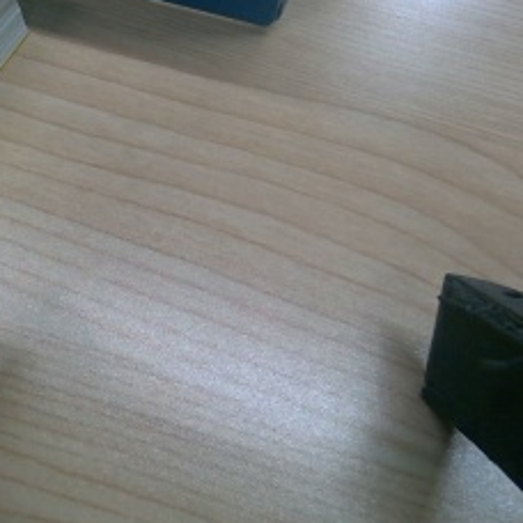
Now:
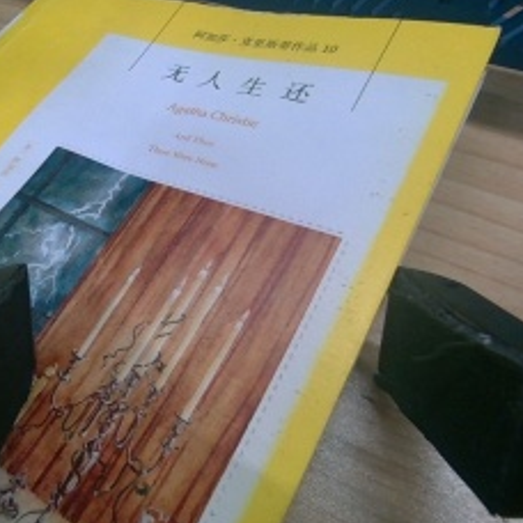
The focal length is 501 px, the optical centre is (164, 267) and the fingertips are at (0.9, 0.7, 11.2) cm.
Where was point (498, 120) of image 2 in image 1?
[61, 27]
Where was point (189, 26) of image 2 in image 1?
out of view
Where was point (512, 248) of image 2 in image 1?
[36, 138]
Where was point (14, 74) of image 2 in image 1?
out of view
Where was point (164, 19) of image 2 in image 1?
out of view
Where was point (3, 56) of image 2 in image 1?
out of view
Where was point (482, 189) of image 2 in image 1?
[28, 88]
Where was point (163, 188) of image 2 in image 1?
out of view
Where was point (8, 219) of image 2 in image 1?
out of view
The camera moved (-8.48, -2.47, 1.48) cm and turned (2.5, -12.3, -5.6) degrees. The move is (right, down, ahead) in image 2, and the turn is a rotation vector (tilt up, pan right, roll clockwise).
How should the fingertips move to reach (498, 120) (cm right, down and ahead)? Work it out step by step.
In image 1: (61, 27)
Lens distortion: small
Without the rotation = (61, 27) rotated by (-2.5, 12.3, 5.6) degrees = (193, 53)
Shift in x = 193 - 498 = -305 px
Pixels from centre = 193 - 164 = 29 px
Depth = (focal length × move right - pixels from centre × move ahead) / shift = (501 × (-8.48) - 29 × 1.48) / (-305) = (-4248.48 - 42.92) / (-305) = -4291.4 / (-305) = 14.1 cm
Right of the camera = (x - centre x) × depth / focal length = (498 - 164) × 14.1 / 501 = 9.4 cm
Down from the camera = (y - centre y) × depth / focal length = (120 - 267) × 14.1 / 501 = -4.1 cm
From the fingertips = (right, down, depth) - fingertips = (9.4, -4.1, 14.1) - (0.9, 0.7, 11.2) = (8.5, -4.8, 2.9) cm
Is that point where the fingertips would close? no
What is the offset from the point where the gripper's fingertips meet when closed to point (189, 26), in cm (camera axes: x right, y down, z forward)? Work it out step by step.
In image 1: out of view, so can't triangulate
Depth by eye ≈ 14.9 cm
Right of the camera = (x - centre x) × depth / focal length = (189 - 164) × 14.9 / 501 = 0.7 cm
Down from the camera = (y - centre y) × depth / focal length = (26 - 267) × 14.9 / 501 = -7.2 cm
From the fingertips = (right, down, depth) - fingertips = (0.7, -7.2, 14.9) - (0.9, 0.7, 11.2) = (-0.2, -7.9, 3.7) cm
Is that point where the fingertips would close? no
